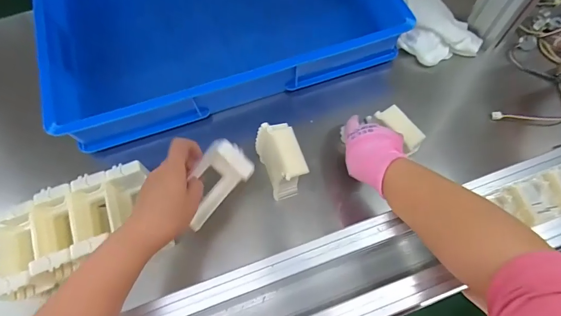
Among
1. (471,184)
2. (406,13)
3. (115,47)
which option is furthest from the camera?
(115,47)

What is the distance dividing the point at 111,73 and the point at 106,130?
13.1 cm

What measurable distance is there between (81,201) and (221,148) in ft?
0.787

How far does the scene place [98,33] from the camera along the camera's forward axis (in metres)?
0.679

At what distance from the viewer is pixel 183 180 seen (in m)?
0.375

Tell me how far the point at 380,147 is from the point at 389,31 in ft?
0.795

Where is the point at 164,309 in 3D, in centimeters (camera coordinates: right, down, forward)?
(-12.7, 16.7, 38.2)

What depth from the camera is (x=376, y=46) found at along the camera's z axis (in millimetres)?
635

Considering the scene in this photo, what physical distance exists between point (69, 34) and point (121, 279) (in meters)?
0.541

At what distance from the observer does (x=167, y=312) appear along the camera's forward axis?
38.1 centimetres

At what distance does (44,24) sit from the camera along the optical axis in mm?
589

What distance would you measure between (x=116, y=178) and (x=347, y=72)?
441 millimetres

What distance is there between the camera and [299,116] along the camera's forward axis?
27.59 inches

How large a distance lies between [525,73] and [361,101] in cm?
31.3

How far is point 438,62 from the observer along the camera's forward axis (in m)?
0.648

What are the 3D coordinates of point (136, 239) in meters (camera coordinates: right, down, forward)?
(-0.143, 0.080, 0.343)

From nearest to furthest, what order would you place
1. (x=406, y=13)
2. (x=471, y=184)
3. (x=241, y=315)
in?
1. (x=471, y=184)
2. (x=241, y=315)
3. (x=406, y=13)

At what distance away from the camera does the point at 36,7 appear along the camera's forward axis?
59.9 cm

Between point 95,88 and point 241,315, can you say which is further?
point 95,88

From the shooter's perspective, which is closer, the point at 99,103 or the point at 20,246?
the point at 20,246

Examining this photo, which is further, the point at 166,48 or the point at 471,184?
the point at 166,48

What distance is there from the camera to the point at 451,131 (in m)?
0.857

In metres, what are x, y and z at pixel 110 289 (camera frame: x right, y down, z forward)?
(-0.160, 0.124, 0.326)
